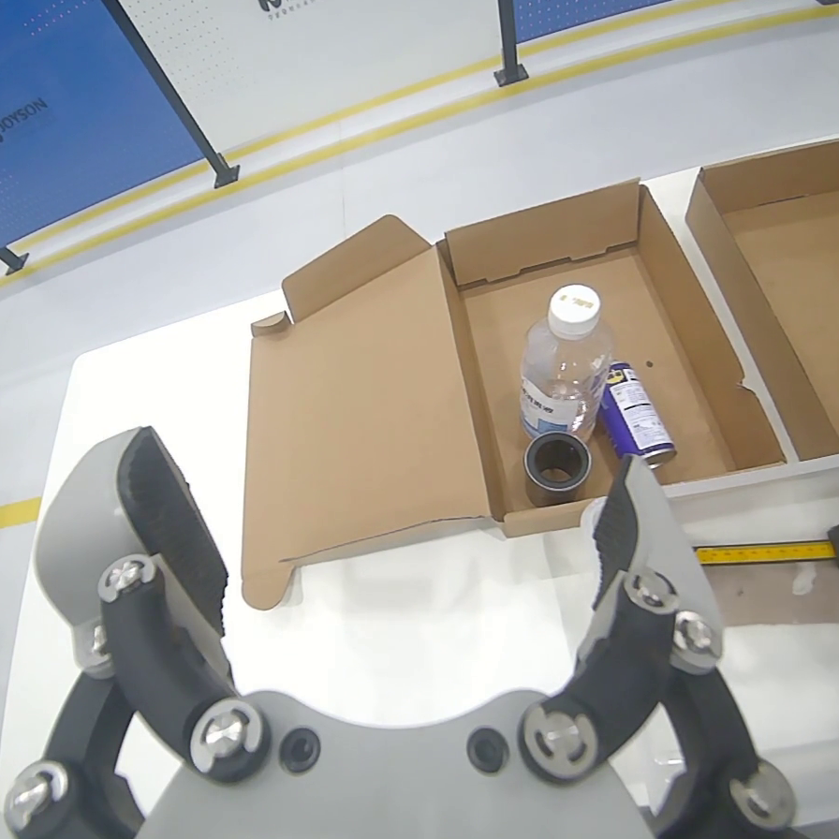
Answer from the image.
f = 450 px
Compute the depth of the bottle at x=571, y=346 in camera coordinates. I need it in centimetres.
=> 29 cm
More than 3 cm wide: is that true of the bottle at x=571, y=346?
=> yes
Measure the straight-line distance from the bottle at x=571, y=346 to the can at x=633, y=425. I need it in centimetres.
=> 13 cm
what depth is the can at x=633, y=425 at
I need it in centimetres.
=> 37 cm
